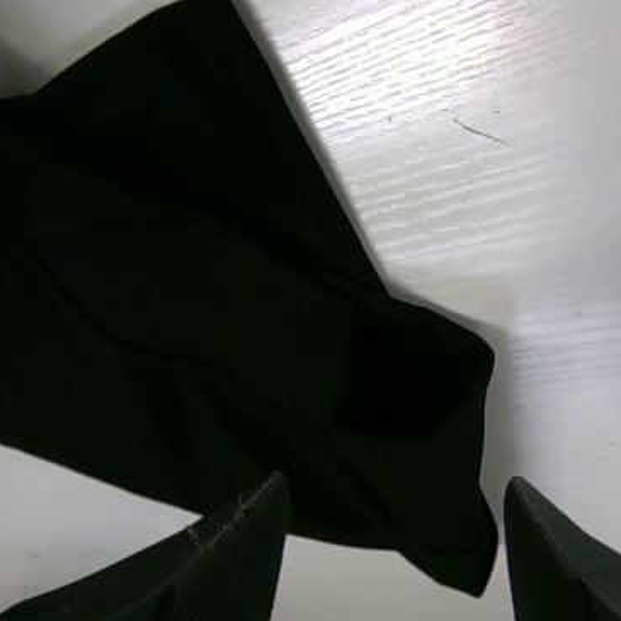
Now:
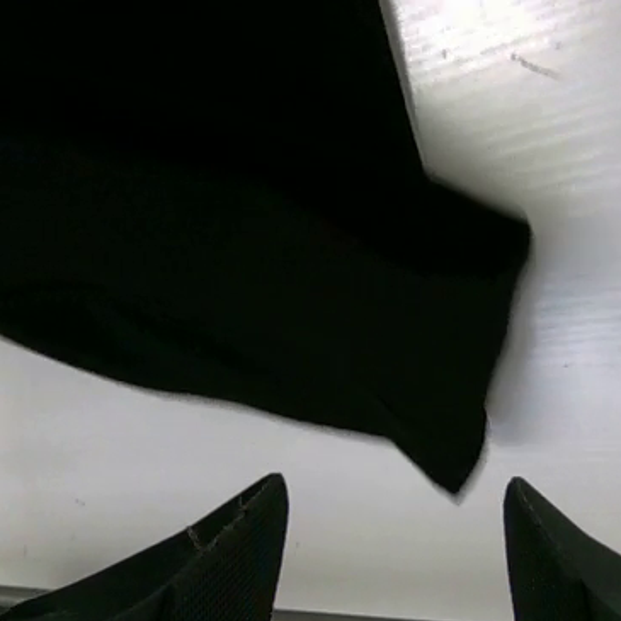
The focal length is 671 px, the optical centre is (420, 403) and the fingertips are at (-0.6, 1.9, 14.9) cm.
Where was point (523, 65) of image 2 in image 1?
[464, 128]
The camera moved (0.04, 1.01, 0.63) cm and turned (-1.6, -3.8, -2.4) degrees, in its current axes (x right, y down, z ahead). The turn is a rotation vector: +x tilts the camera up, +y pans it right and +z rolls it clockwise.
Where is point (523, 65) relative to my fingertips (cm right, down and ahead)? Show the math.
Match in image 1: (464, 128)
Lens distortion: small
Corrected for the turn = (464, 128) rotated by (1.6, 3.8, 2.4) degrees = (522, 107)
Shift in y = 107 − 65 = 42 px
Pixels from centre = 107 − 403 = -296 px
Depth = (focal length × move down − pixels from centre × move ahead) / shift = (671 × 1.01 − (-296) × 0.63) / 42 = (677.71 − (-186.48)) / 42 = 864.19 / 42 = 20.6 cm
Right of the camera = (x − centre x) × depth / focal length = (523 − 420) × 20.6 / 671 = 3.2 cm
Down from the camera = (y − centre y) × depth / focal length = (65 − 403) × 20.6 / 671 = -10.4 cm
Offset = (right, down, depth) − fingertips = (3.2, -10.4, 20.6) − (-0.6, 1.9, 14.9) = (3.8, -12.3, 5.7) cm
Between the fingers? no
